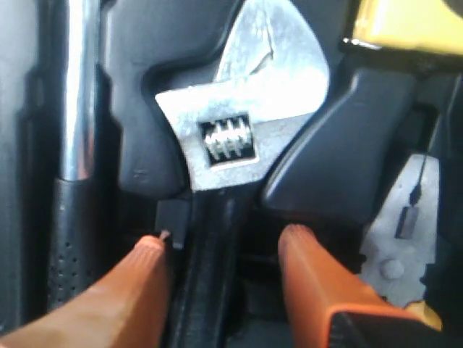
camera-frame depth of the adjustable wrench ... 4 inches
